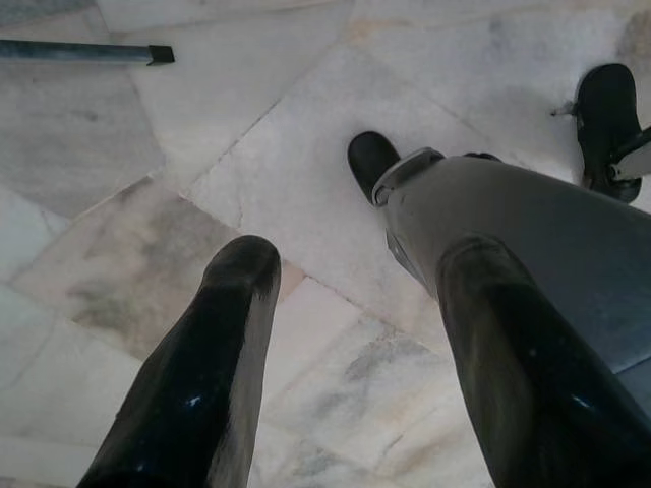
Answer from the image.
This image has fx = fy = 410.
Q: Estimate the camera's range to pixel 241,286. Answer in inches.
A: 2.9in
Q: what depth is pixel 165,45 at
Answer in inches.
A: 20.7in
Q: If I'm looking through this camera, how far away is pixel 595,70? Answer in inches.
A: 21.1in
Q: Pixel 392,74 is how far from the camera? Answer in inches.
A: 21.5in
